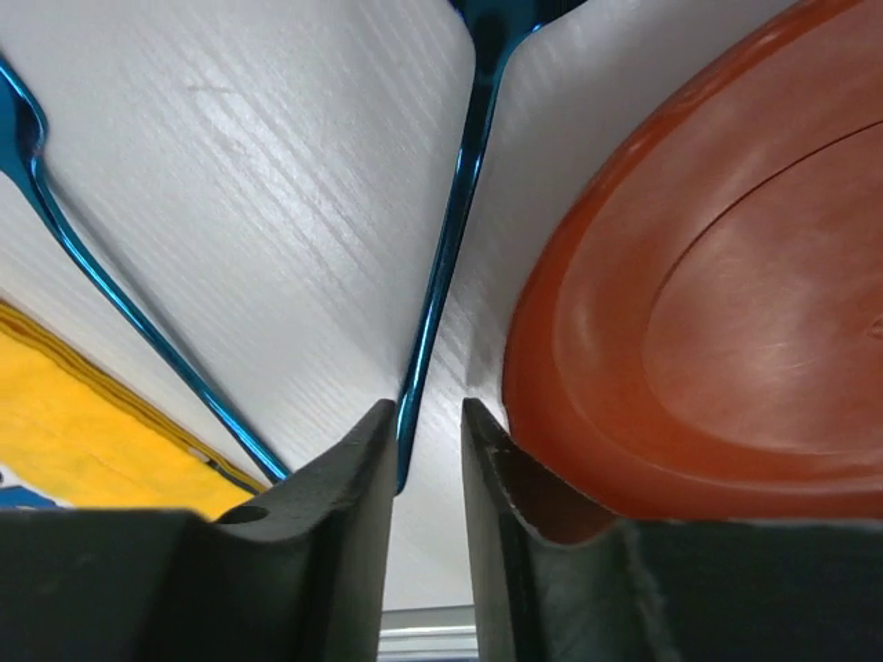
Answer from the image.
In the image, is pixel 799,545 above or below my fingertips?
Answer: In the image, pixel 799,545 is below the fingertips.
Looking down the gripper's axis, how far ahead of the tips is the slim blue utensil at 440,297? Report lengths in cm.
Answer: That'd be 0.7 centimeters.
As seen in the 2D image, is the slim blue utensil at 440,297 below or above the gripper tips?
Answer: In the 2D image, the slim blue utensil at 440,297 is above the gripper tips.
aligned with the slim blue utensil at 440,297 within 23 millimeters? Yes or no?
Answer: No.
